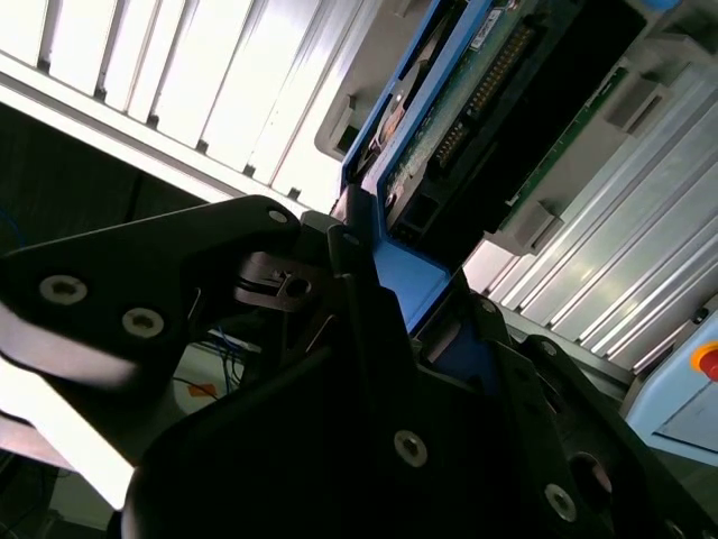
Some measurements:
Of the point at column 98, row 176 and the point at column 208, row 219, which sits deeper in the scene? the point at column 98, row 176
Measure the point at column 98, row 176 to the point at column 479, row 99, straight line. Roughly is fine. Don't use digits. fifty-three inches
Next, the distance between the point at column 604, row 313 and the point at column 448, row 170. Roughly is fine. Don't use digits. fifteen inches
Give me the direct distance from the point at column 26, row 398 to the point at column 102, row 29. Roughly is fine. Don't use digits. thirteen inches
What distance separates the point at column 604, row 313 from the camera? Roughly is fine. Don't use digits. seventeen inches
I'd like the distance from the camera to the point at column 479, row 99. Roughly is fine. Don't use digits. four inches
